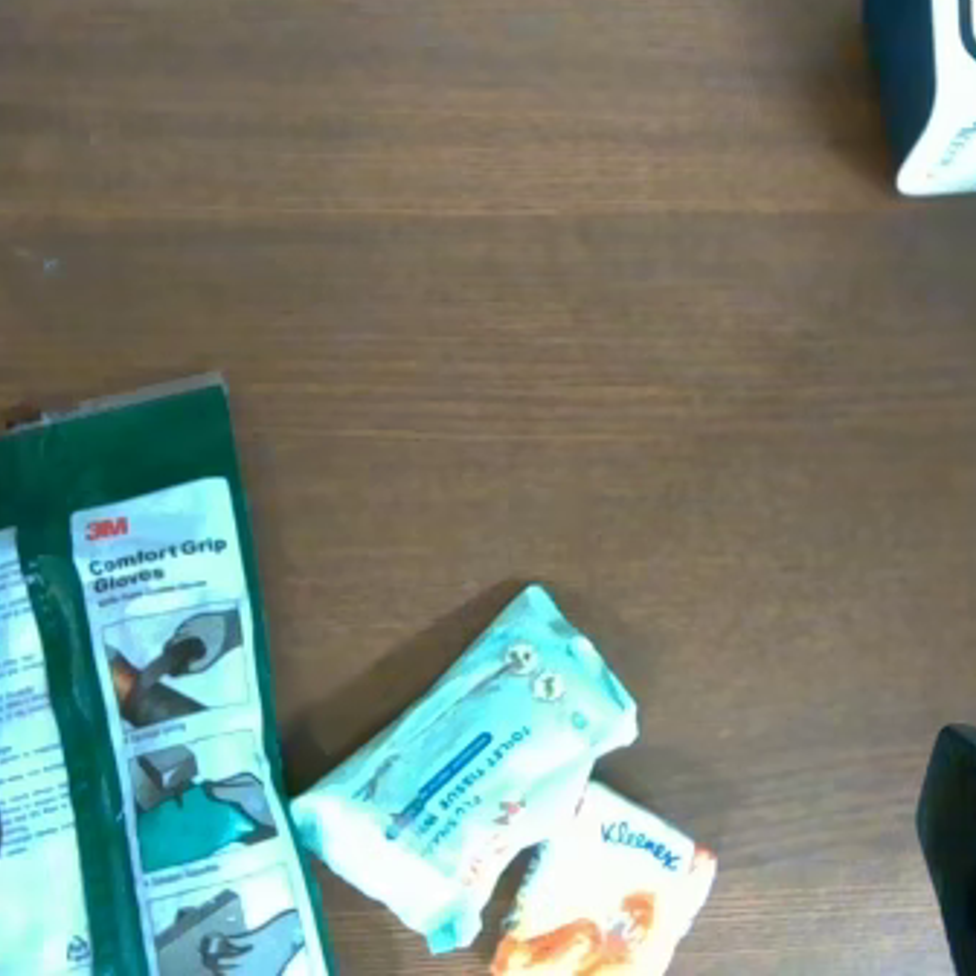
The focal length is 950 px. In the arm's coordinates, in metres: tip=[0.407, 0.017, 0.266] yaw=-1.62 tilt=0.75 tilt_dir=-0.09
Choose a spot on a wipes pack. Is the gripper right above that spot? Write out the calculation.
Wipes pack: pixel (457, 788)
Where the gripper would land: (429, 750)
Error right in the picture: about 0.010 m
Error up in the picture: about -0.012 m
Picture right, in the arm's axes = (cos(yaw), sin(yaw)) = (cos(-1.62), sin(-1.62)) = (-0.049, -0.999)
Picture up, in the arm's axes = (-sin(yaw), cos(yaw)) = (0.999, -0.049)
Move = error right * picture right + error up * picture up = 0.010 * (-0.049, -0.999) + (-0.012) * (0.999, -0.049) = (-0.012, -0.009) m
Goal = tip + move = (0.407, 0.017) + (-0.012, -0.009) = (0.395, 0.008) m
Length of the move = sqrt((-0.012)^2 + (-0.009)^2) = 0.015 m
Lined up (within 0.02 m)? 0.015 < 0.02, so yes
